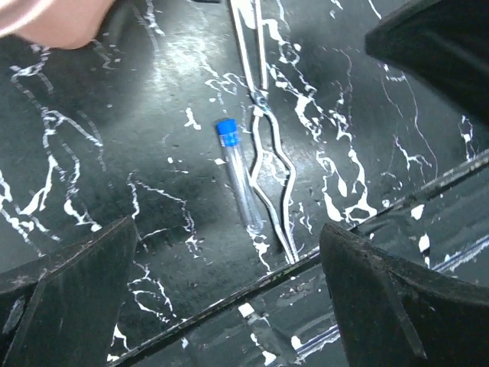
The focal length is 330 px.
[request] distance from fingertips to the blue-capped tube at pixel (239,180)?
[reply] 0.092 m
